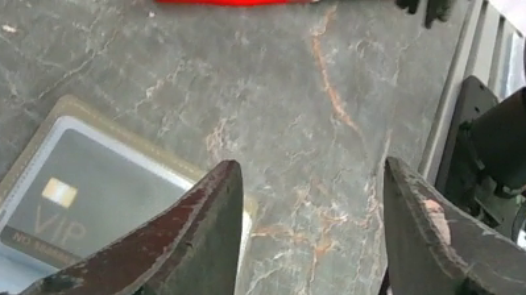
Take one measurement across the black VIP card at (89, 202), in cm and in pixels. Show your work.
Physical size ~ 5.5 cm
Edges: (49, 264), (125, 150)
Apparent size = sqrt((125 - 49)**2 + (264 - 150)**2) = 137 px
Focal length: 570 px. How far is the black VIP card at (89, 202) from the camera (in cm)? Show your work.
Depth = focal length * physical size / apparent size = 570 * 5.5 / 137 = 22.9 cm
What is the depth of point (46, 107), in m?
0.25
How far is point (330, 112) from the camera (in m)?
0.37
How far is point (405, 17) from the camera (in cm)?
52.6
